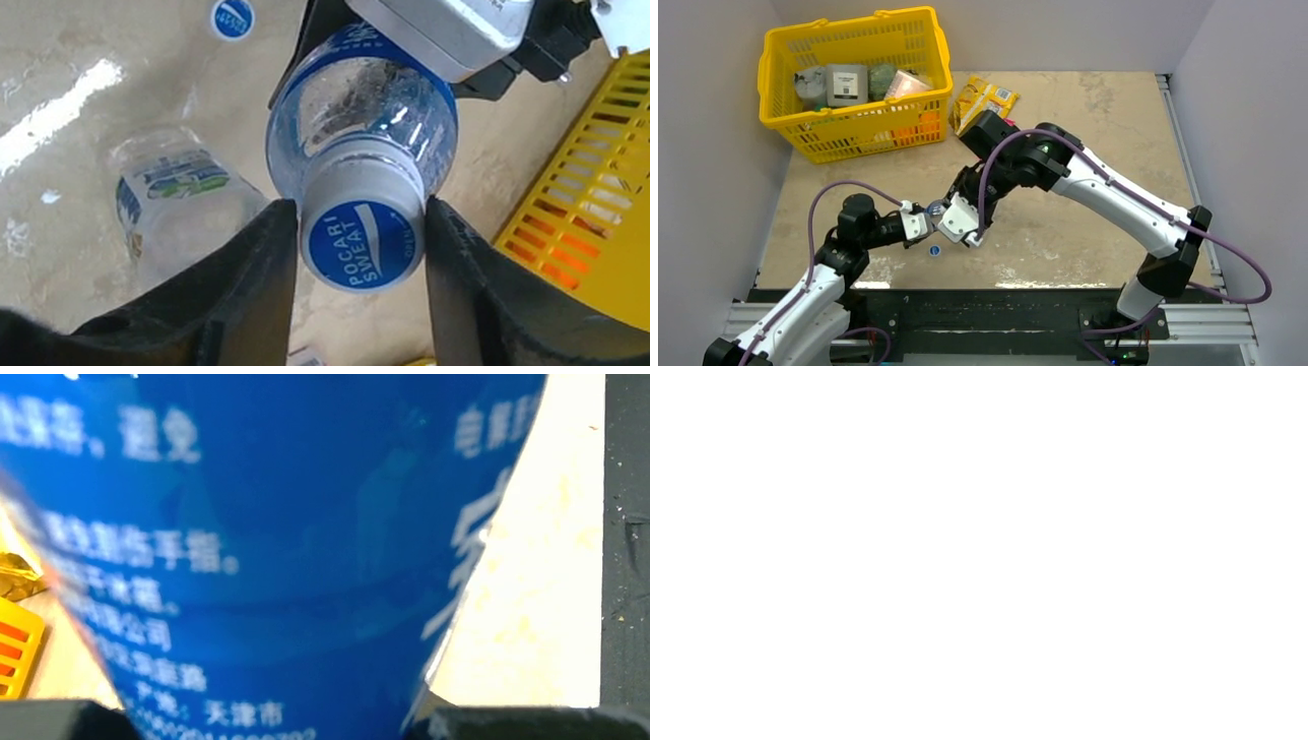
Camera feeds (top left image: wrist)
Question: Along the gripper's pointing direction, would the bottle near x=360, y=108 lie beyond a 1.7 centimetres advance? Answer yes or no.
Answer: yes

